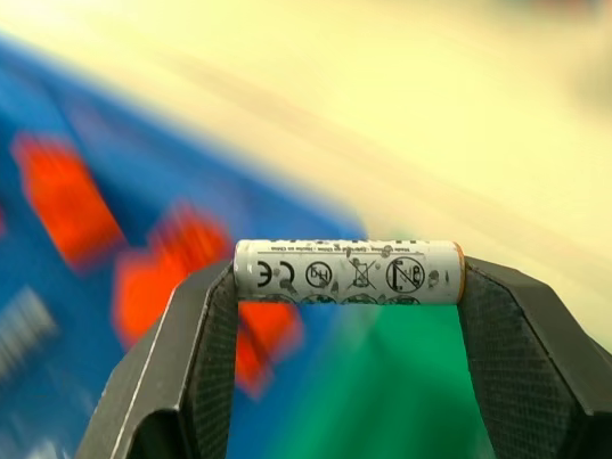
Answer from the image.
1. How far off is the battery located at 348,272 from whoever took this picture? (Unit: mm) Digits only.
93
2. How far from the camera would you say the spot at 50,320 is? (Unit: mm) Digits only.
198
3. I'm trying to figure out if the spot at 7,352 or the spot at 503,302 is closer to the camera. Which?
spot at 503,302
